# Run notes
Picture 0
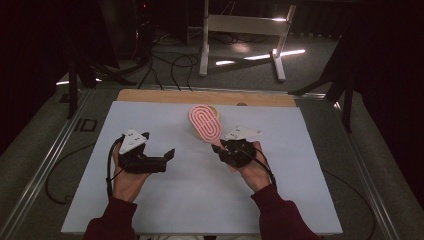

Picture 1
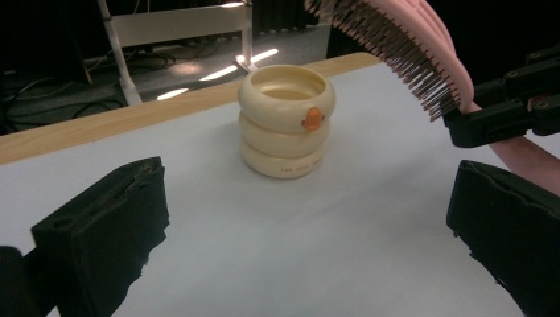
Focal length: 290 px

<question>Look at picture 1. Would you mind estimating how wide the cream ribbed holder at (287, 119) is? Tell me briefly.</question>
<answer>Edge to edge, the cream ribbed holder at (287, 119) spans 9.4 cm.</answer>
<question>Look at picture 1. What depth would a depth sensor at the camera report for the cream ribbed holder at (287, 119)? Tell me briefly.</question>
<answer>The z-distance from the camera to the cream ribbed holder at (287, 119) is 26.9 cm.</answer>
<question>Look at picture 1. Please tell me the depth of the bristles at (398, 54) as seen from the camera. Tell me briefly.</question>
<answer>From the lens, the bristles at (398, 54) is about 16.1 cm away.</answer>
